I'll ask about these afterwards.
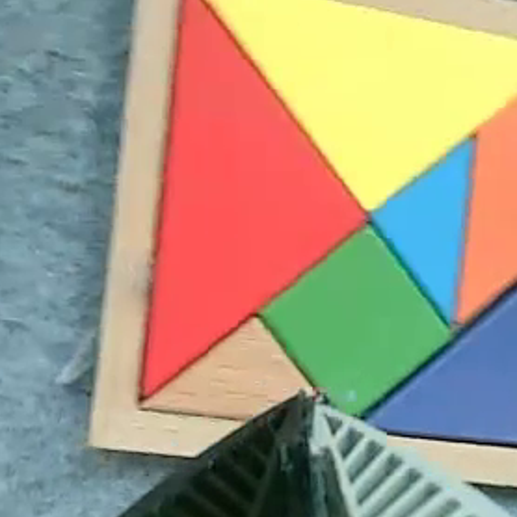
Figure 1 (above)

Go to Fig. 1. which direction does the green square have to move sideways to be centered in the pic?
left

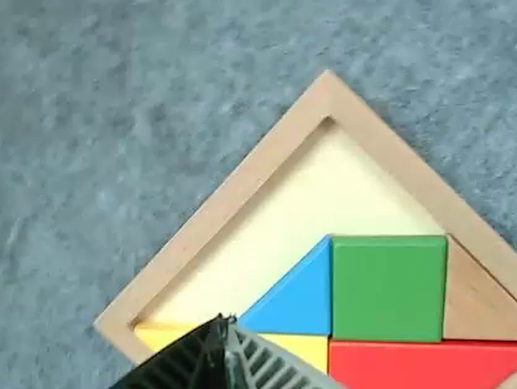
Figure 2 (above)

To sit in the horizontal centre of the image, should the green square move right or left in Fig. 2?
left

